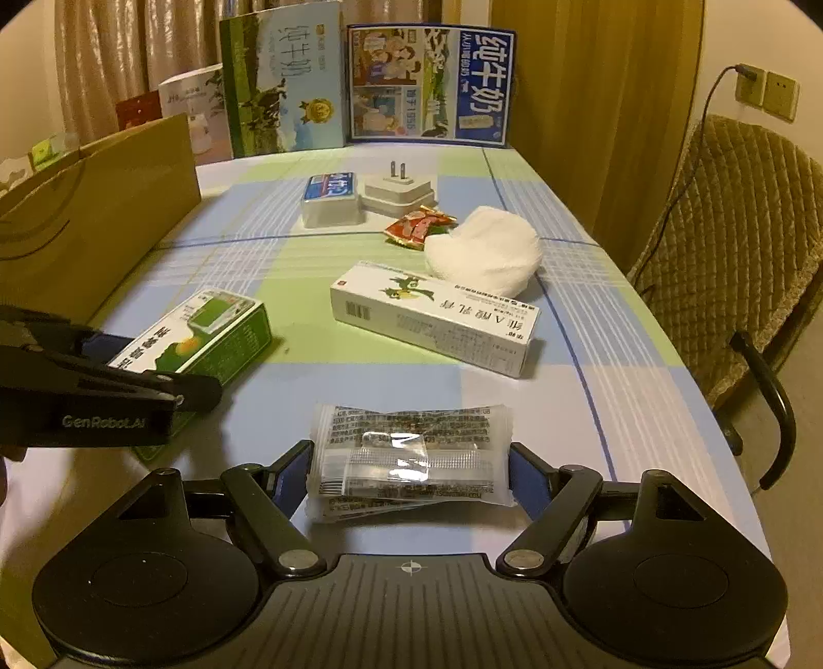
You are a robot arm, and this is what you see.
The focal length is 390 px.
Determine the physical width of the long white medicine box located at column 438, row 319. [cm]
about 4.4 centimetres
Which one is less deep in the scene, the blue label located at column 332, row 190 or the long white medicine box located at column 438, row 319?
the long white medicine box
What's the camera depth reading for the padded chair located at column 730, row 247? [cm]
about 50.5 centimetres
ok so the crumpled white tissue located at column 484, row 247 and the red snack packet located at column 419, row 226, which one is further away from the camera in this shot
the red snack packet
